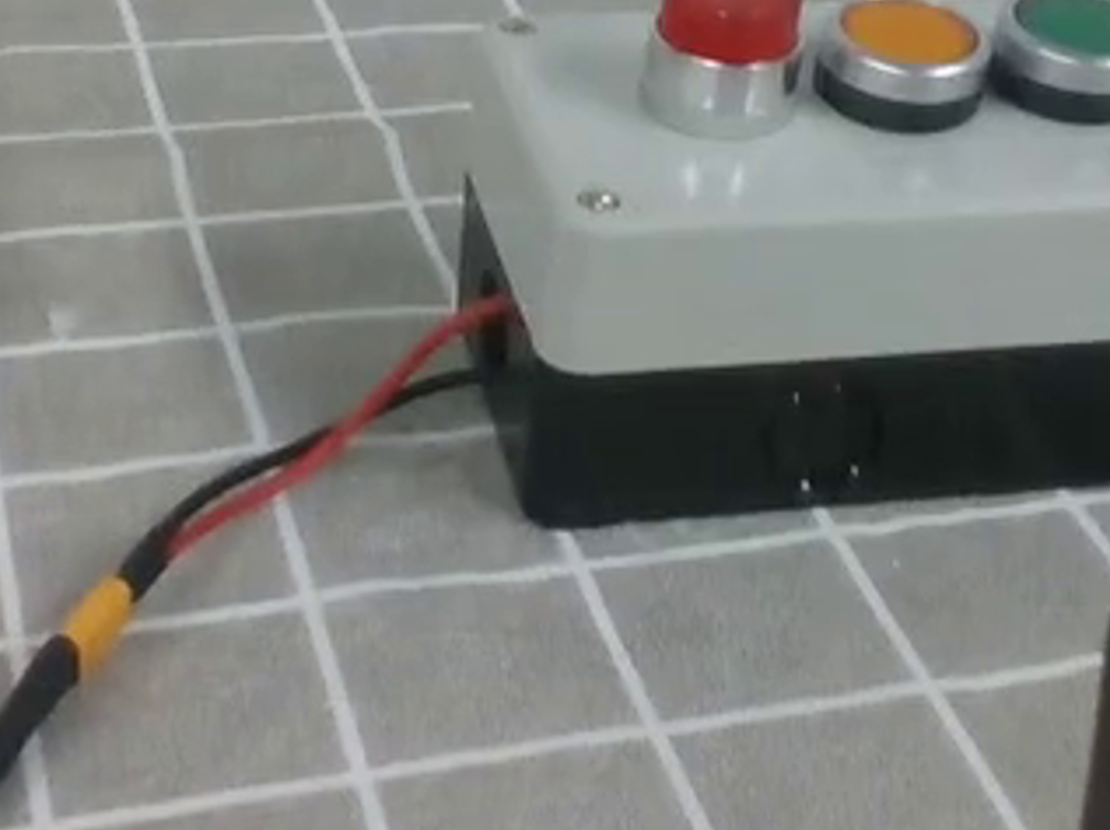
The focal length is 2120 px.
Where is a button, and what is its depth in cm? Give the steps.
Pixel: (901, 61)
Edges: (817, 64), (985, 64)
Size in the image = 985 - 817 = 168 px
Actual size ≈ 2.8 cm
Distance = focal length × actual size / size in the image = 2120 × 2.8 / 168 = 35.3 cm
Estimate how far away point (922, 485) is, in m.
0.386
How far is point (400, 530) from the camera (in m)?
0.374
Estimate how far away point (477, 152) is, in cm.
39.6
